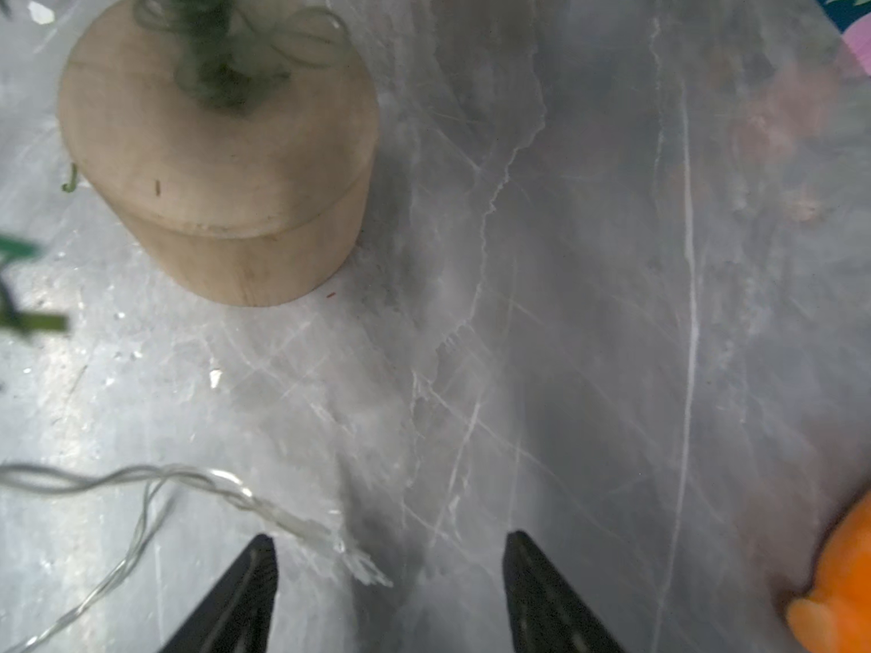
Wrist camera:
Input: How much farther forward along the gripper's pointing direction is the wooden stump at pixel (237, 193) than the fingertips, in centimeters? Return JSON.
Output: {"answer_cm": 5.4}
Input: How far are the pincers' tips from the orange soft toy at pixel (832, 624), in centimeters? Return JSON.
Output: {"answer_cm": 17.7}
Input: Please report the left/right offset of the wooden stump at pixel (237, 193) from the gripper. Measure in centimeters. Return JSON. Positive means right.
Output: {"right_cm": -4.2}
